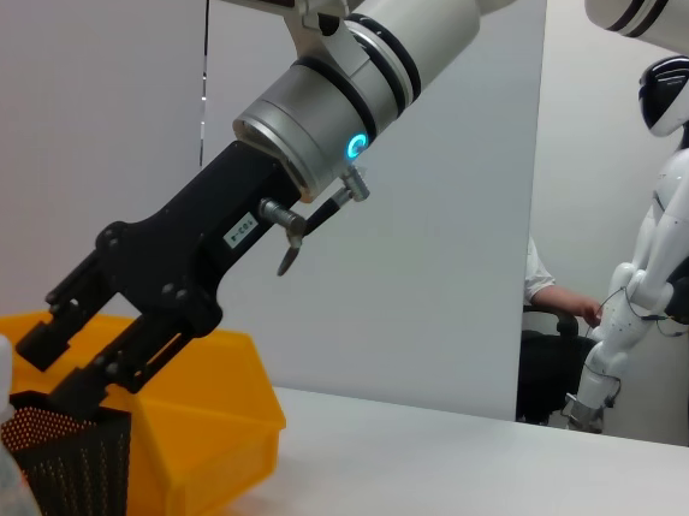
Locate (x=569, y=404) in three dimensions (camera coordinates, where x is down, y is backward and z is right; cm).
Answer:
(39.4, -198.6, 60.1)

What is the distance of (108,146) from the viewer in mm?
793

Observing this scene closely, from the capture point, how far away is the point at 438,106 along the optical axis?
0.812 meters

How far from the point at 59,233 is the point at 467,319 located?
1.523 ft

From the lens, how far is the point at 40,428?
1.238ft

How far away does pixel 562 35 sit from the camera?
2.324m

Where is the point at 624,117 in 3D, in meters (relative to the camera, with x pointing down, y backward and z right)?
(-0.434, -2.293, 0.862)

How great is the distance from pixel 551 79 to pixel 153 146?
1.816 m

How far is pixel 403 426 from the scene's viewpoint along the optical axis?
2.441ft

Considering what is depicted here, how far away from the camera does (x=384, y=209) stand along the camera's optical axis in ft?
2.739

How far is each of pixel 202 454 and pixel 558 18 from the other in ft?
7.068

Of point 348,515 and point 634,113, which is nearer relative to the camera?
point 348,515

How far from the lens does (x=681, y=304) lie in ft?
6.280

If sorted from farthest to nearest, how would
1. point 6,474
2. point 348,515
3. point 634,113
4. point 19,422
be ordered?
point 634,113 > point 348,515 > point 19,422 > point 6,474

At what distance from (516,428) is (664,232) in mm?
1302

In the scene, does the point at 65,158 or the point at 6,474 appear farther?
the point at 65,158

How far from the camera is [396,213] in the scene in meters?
0.831

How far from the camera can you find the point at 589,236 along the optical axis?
2347 mm

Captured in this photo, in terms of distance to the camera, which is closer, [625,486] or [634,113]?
[625,486]

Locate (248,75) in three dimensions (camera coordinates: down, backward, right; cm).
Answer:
(-21.6, -86.4, -11.3)

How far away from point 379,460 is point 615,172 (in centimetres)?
190.9

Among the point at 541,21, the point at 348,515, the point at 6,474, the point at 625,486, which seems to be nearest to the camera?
the point at 6,474

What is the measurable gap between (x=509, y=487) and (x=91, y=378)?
1.207 feet
